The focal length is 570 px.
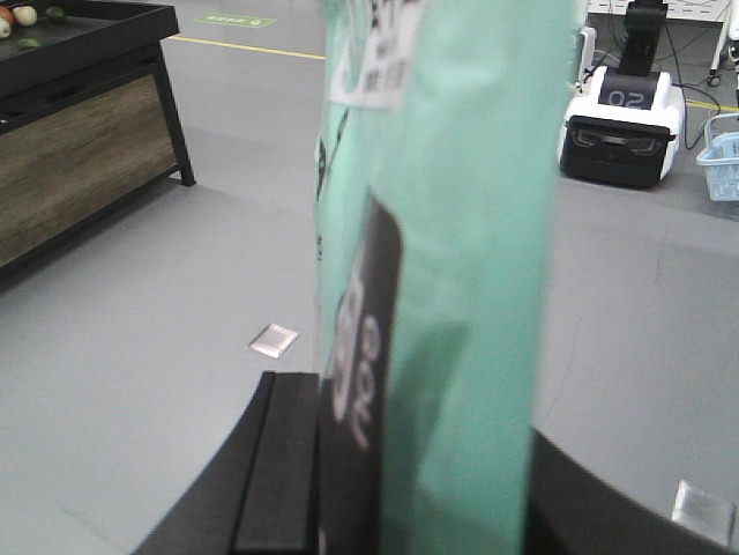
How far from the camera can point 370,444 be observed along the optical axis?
0.240 ft

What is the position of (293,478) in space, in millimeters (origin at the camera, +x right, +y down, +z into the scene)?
(-11, 32, 84)

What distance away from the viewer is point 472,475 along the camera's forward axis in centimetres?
6.8

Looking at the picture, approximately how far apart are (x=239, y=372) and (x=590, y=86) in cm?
180.1

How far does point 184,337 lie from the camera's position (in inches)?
67.16

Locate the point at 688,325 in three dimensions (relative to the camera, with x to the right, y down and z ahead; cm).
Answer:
(93.0, 18.8, 166.4)

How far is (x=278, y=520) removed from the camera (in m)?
0.076

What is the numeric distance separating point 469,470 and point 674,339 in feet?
5.860

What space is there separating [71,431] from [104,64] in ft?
4.024

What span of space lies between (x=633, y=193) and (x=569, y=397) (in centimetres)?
116.7

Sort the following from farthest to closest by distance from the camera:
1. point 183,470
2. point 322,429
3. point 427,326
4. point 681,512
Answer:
1. point 183,470
2. point 681,512
3. point 322,429
4. point 427,326

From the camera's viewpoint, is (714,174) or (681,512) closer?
(681,512)

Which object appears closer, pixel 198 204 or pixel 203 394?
pixel 203 394

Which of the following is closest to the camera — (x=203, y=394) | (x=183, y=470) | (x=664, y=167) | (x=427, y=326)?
(x=427, y=326)

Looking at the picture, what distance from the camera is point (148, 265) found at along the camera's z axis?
2.010m

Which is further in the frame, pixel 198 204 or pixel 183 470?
pixel 198 204

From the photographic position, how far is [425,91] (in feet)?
0.217

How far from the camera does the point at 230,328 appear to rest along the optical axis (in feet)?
5.667

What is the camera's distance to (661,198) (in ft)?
7.394

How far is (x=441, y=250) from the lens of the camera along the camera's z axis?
0.208 feet

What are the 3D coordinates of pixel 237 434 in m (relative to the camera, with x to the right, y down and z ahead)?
(-0.021, 0.029, 0.094)

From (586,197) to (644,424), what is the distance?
111.7 cm
